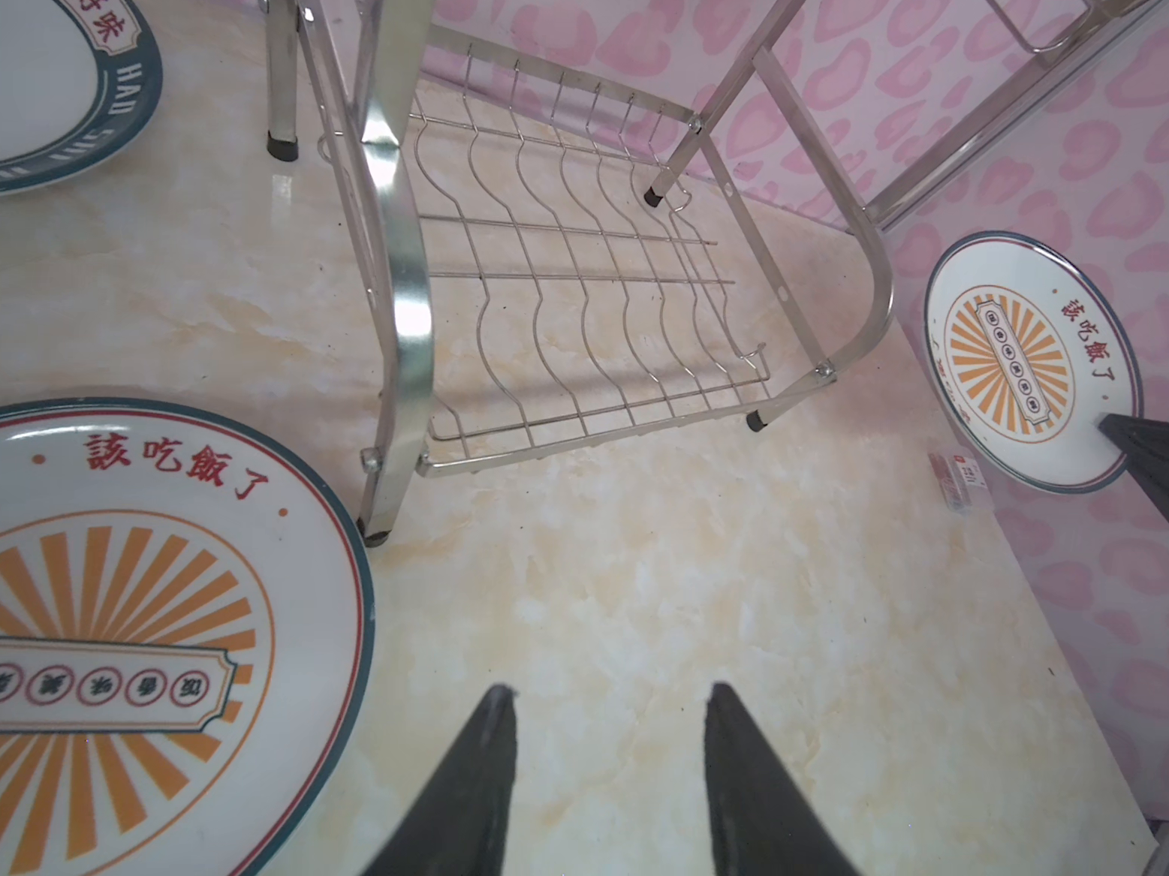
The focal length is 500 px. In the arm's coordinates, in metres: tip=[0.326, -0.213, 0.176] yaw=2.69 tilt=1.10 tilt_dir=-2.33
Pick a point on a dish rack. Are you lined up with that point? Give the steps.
Dish rack: pixel (578, 242)
Going straight down, the gripper lands at: (405, 743)
Gap right in the image ≈ 0.071 m
Gap up in the image ≈ 0.328 m
Image right, in the arm's axes = (cos(yaw), sin(yaw)) = (cos(2.69), sin(2.69)) = (-0.900, 0.436)
Image up, in the arm's axes = (-sin(yaw), cos(yaw)) = (-0.436, -0.900)
Move = gap right * image right + gap up * image up = 0.071 * (-0.900, 0.436) + 0.328 * (-0.436, -0.900) = (-0.207, -0.264) m
New position = tip + move = (0.326, -0.213) + (-0.207, -0.264) = (0.119, -0.477) m
Distance to move = sqrt((-0.207)^2 + (-0.264)^2) = 0.335 m
Lined up (within 0.02 m)? 0.335 >= 0.02, so no
